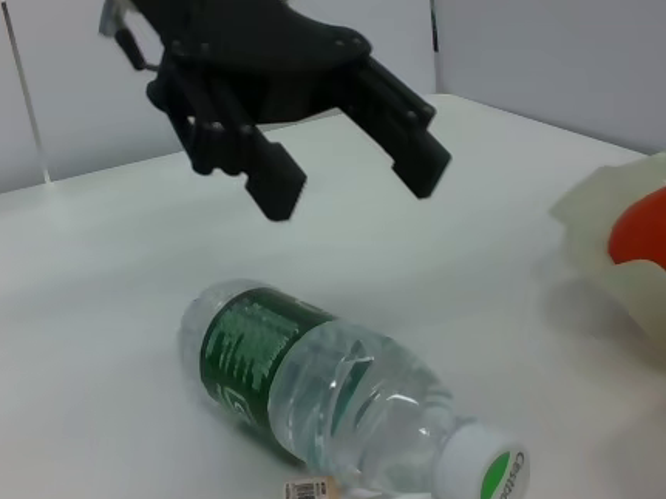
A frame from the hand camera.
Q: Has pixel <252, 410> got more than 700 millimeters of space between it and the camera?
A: No.
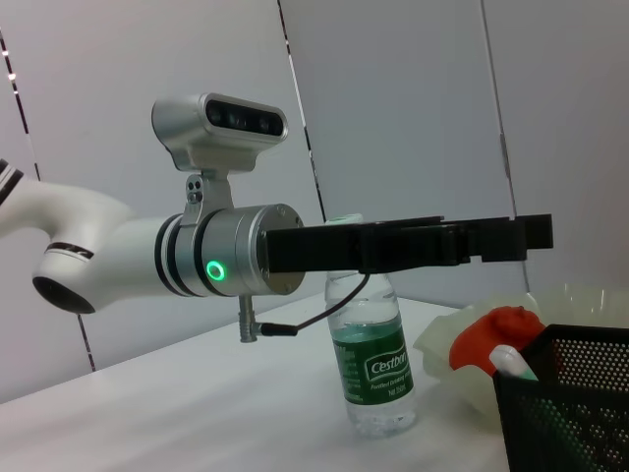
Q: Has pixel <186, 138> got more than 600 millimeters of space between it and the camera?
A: No.
